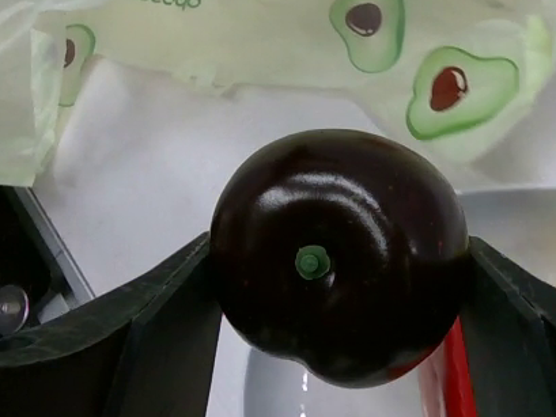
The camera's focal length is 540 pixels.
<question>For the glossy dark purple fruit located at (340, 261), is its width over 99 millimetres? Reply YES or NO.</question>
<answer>NO</answer>
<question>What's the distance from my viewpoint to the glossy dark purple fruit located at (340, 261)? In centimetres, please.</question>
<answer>Close to 11.3 centimetres.</answer>
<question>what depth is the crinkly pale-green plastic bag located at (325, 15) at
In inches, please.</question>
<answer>12.4 inches.</answer>
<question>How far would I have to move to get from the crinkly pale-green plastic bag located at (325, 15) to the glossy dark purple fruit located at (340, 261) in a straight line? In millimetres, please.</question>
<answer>Roughly 231 millimetres in a straight line.</answer>
